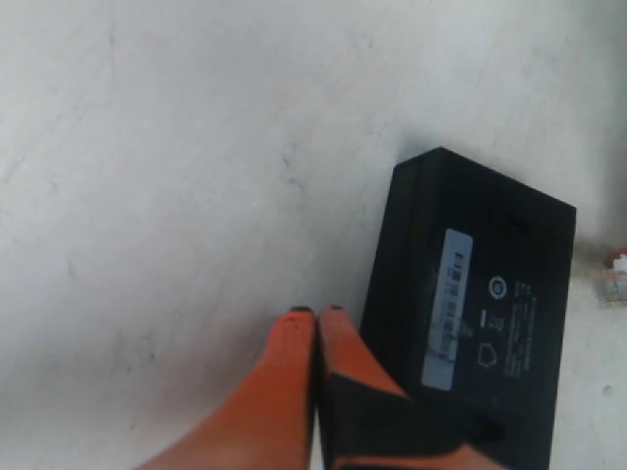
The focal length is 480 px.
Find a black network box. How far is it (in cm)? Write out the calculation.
Position in the image: (464, 313)
Edge pixels: (368, 296), (564, 318)
Apparent size = √((564 - 368)² + (318 - 296)²) = 197 px
True size ≈ 5.6 cm
Distance from the camera = focal length · true size / apparent size = 480 · 5.6 / 197 = 13.6 cm
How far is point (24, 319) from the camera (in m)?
0.107
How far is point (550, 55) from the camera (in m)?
0.184
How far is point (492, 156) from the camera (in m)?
0.165
